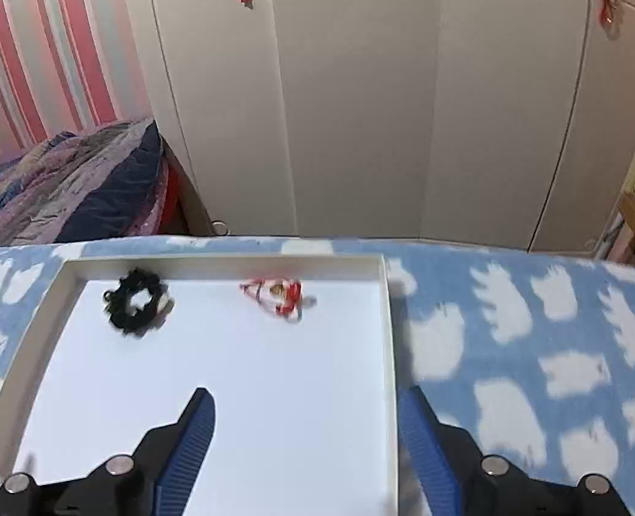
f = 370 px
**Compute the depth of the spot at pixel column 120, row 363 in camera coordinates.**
28.0 centimeters

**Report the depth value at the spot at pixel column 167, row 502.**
6.5 centimeters

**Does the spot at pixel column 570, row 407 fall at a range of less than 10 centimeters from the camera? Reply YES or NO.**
NO

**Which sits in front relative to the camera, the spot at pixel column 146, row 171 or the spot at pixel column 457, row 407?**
the spot at pixel column 457, row 407

